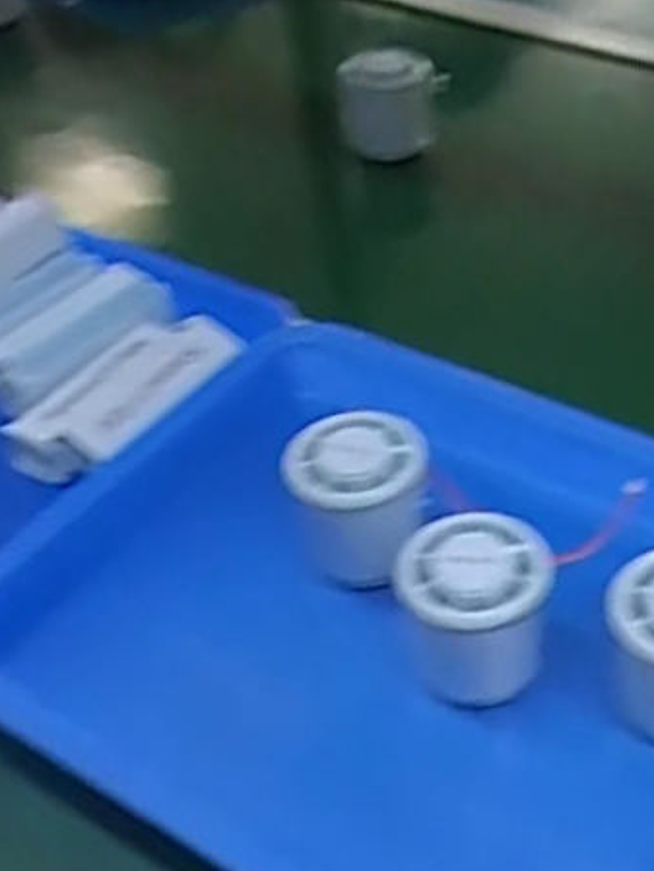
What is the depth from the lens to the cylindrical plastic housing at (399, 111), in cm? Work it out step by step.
Edge pixels: (392, 47), (392, 163)
True size across the view ≈ 8.0 cm
Size in pixels = 163 − 47 = 116 px
Focal length ≈ 1170 px
Depth = focal length × true size ÷ size in pixels = 1170 × 8.0 ÷ 116 = 80.7 cm
